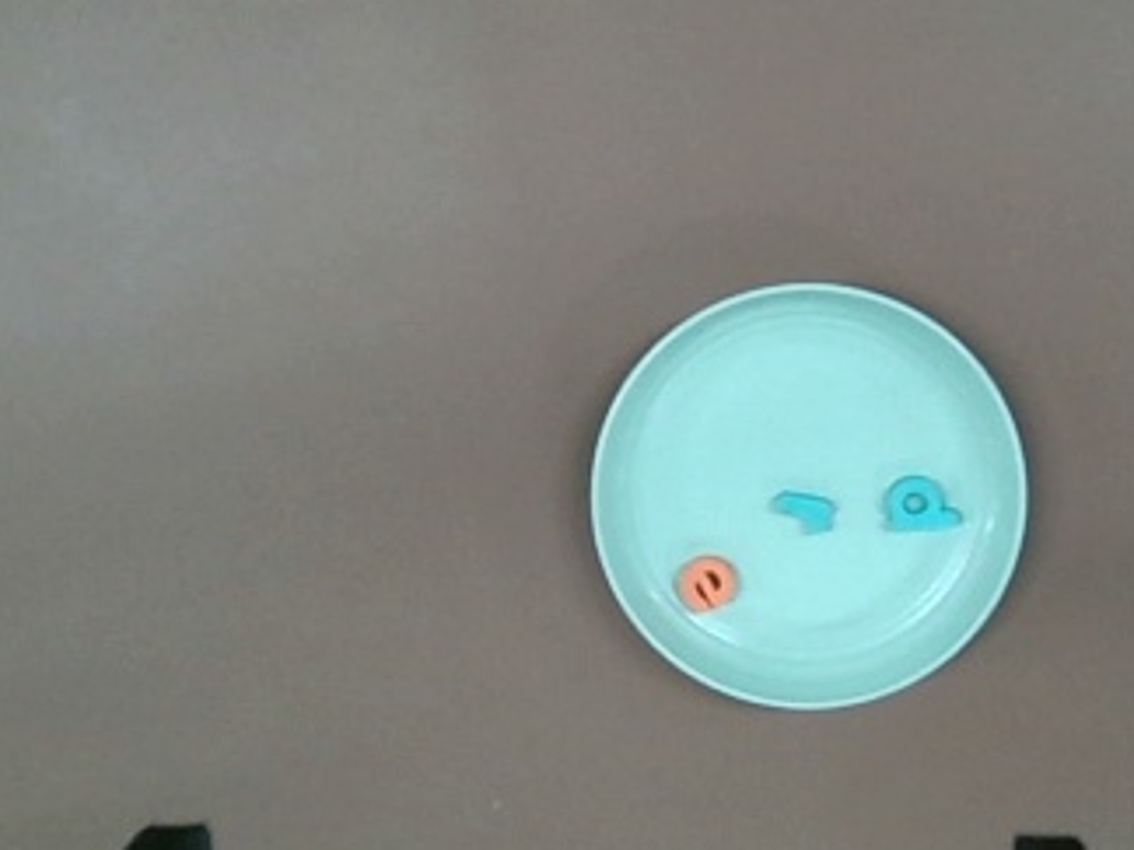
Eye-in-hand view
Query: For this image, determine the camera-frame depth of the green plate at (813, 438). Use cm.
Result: 63.6 centimetres.
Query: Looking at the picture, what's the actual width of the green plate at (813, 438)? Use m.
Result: 0.198 metres.
